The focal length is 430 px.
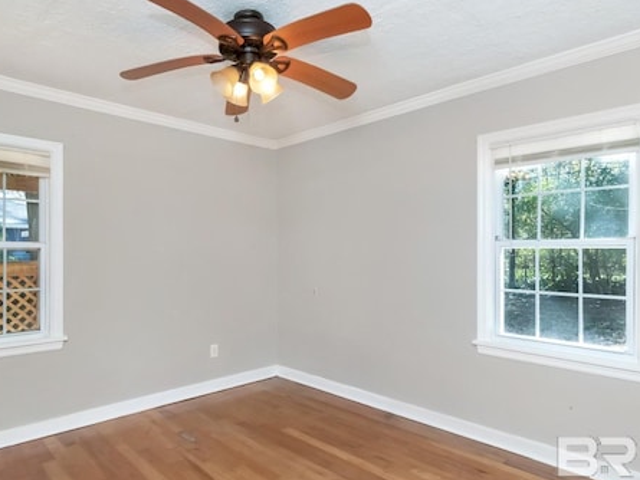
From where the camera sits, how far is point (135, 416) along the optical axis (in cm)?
331

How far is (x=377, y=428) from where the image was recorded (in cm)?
323

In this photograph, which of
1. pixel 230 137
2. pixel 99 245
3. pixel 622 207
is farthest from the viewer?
pixel 230 137

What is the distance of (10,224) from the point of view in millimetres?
2869

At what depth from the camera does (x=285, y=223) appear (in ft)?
14.8

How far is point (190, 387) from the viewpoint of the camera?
12.4 feet

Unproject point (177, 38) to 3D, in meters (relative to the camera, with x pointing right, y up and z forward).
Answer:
(-0.79, 1.11, 2.31)

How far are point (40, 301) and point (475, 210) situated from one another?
3.26 metres

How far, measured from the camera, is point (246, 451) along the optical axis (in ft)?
9.17

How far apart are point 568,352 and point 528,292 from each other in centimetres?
45

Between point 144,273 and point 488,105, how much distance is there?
295 centimetres

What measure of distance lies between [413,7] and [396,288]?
211 cm

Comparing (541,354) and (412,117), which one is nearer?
(541,354)

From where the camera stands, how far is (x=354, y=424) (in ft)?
10.8

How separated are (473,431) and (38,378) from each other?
3.16 m

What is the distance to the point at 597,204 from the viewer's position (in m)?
2.78

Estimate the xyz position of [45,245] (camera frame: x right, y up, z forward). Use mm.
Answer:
(-2053, -38, 2992)

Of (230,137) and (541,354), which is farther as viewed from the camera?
(230,137)

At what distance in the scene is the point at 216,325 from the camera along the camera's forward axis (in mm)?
4019

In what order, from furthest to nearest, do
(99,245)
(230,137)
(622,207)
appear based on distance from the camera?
(230,137) > (99,245) > (622,207)

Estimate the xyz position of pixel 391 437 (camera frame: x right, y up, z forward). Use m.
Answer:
(0.50, -1.42, 3.09)

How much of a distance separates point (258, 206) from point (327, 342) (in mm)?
1559

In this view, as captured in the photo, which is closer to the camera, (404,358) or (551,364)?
(551,364)
